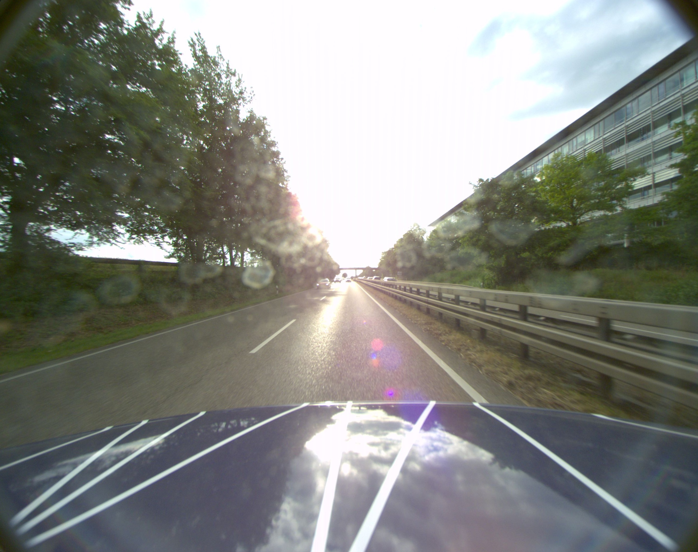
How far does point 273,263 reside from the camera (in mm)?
34182

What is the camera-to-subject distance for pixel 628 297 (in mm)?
13749

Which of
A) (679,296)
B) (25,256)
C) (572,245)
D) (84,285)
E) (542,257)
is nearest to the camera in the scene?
(25,256)

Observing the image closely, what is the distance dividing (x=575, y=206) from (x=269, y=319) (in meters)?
36.5

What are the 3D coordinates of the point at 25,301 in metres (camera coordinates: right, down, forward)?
(-10.61, 0.75, 8.02)

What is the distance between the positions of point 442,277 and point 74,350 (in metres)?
42.6

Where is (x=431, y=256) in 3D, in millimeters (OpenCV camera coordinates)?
(18699, -5211, 56588)

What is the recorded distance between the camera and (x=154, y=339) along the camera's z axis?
23.8 feet

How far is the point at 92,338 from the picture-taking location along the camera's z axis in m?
8.34

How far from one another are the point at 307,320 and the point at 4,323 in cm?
908

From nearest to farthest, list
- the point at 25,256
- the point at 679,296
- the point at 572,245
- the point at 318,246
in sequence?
1. the point at 25,256
2. the point at 679,296
3. the point at 572,245
4. the point at 318,246

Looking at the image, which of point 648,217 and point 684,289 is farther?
point 648,217

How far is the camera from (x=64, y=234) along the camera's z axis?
1070 centimetres

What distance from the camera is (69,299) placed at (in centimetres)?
926

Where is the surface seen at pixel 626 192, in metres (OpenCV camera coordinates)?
(24.14, -7.47, 21.41)

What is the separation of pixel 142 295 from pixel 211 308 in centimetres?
430

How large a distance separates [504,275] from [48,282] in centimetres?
3166

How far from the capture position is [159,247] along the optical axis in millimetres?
13190

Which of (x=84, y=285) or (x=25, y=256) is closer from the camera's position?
(x=25, y=256)

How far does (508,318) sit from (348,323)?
6079mm

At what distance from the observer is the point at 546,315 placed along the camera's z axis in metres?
3.41

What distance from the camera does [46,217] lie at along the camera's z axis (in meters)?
9.36

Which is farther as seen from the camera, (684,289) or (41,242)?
(684,289)
